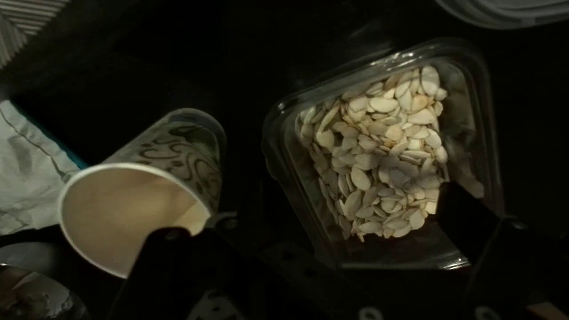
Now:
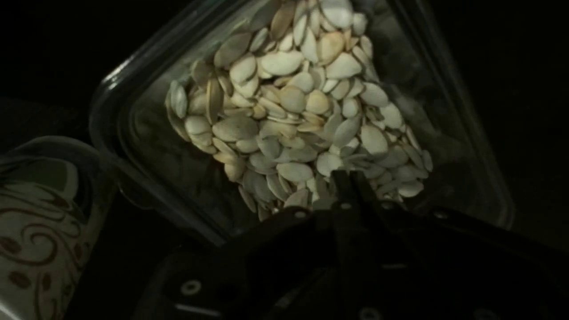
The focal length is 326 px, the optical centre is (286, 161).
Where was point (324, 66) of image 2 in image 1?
[409, 114]
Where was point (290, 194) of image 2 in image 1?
[352, 192]
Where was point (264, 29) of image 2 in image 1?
[379, 83]
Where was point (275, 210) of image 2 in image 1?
[339, 200]
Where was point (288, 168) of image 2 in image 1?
[356, 173]
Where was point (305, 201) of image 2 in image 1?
[359, 201]
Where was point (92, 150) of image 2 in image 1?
[216, 126]
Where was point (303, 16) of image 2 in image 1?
[408, 81]
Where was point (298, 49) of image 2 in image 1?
[396, 99]
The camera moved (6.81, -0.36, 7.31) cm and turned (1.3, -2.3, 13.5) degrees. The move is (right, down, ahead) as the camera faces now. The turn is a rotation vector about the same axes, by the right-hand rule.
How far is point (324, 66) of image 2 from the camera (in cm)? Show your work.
In image 1: (409, 114)
Lens distortion: small
Corrected for the turn = (409, 114) rotated by (-1.3, 2.3, -13.5) degrees = (410, 92)
Disparity in x = 410 - 324 = 86 px
Pixels from centre = 410 - 286 = 124 px
Depth = (focal length * move right - pixels from centre * move ahead) / disparity = (326 * 6.81 - 124 * 7.31) / 86 = (2220.06 - 906.44) / 86 = 1313.62 / 86 = 15.3 cm
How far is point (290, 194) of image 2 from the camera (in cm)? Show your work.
In image 1: (352, 192)
Lens distortion: small
Corrected for the turn = (352, 192) rotated by (-1.3, 2.3, -13.5) degrees = (372, 182)
Disparity in x = 372 - 290 = 82 px
Pixels from centre = 372 - 286 = 86 px
Depth = (focal length * move right - pixels from centre * move ahead) / disparity = (326 * 6.81 - 86 * 7.31) / 82 = (2220.06 - 628.66) / 82 = 1591.4 / 82 = 19.4 cm
